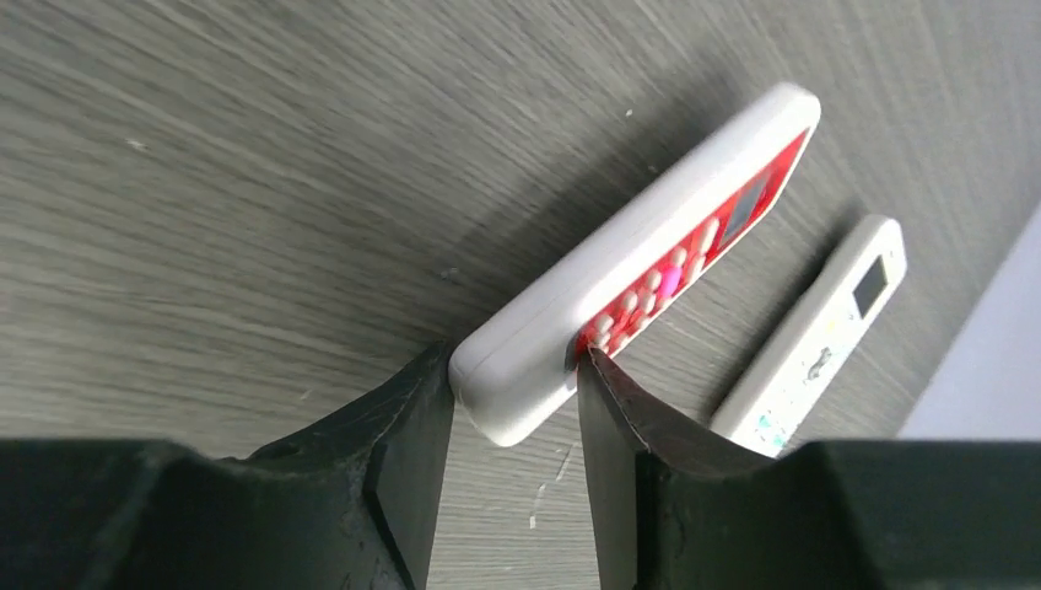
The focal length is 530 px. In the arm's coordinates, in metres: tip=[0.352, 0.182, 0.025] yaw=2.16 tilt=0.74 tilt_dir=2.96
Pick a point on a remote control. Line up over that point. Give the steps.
Remote control: pixel (591, 304)
Where the gripper would land: (512, 356)
Gap right in the image: about 0.013 m
Gap up in the image: about 0.020 m
Image right, in the arm's axes = (cos(yaw), sin(yaw)) = (cos(2.16), sin(2.16)) = (-0.556, 0.831)
Image up, in the arm's axes = (-sin(yaw), cos(yaw)) = (-0.831, -0.556)
Move = gap right * image right + gap up * image up = 0.013 * (-0.556, 0.831) + 0.020 * (-0.831, -0.556) = (-0.024, 0.000) m
Target = tip + move = (0.352, 0.182) + (-0.024, 0.000) = (0.328, 0.182) m
Distance to move = sqrt((-0.024)^2 + 0.000^2) = 0.024 m
Lined up to begin with (within 0.02 m)? 0.024 >= 0.02, so no
